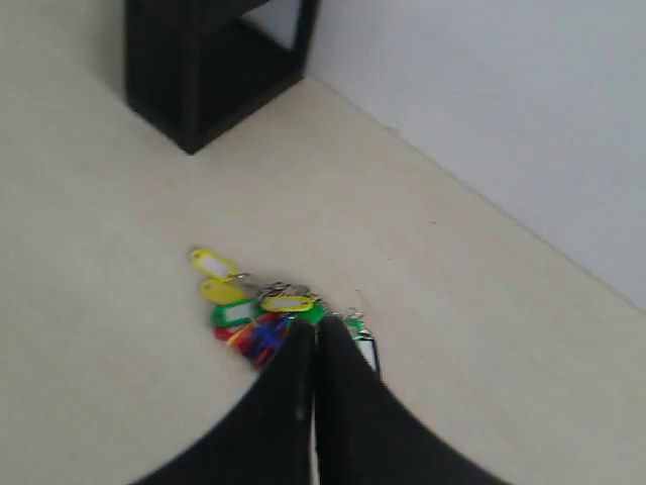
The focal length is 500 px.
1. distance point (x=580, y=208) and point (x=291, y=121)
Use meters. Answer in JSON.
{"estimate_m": 0.361}
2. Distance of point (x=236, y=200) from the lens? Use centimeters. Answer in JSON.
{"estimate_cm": 55.3}
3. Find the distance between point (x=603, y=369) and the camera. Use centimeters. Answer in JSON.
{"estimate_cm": 53.3}
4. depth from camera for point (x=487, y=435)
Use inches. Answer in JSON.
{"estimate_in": 18.2}
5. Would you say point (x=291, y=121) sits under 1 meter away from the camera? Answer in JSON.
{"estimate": true}
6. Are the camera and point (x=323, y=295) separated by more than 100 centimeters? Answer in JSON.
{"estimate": false}
